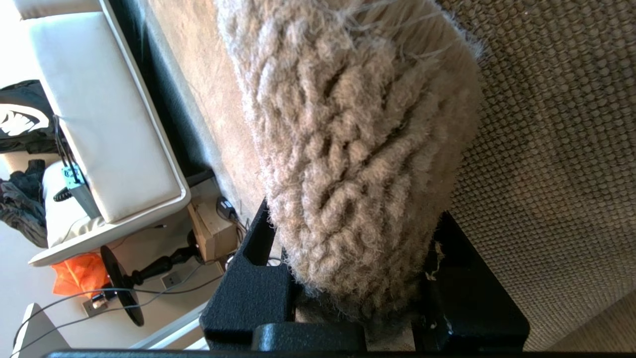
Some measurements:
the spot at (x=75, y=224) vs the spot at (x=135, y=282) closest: the spot at (x=75, y=224)
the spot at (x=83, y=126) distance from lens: 31.0 inches
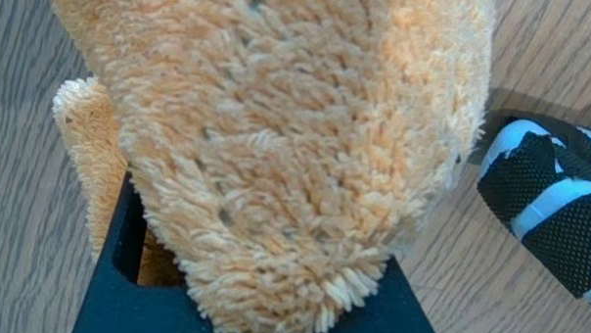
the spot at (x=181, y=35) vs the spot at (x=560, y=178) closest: the spot at (x=181, y=35)
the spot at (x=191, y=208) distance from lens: 3.1 inches
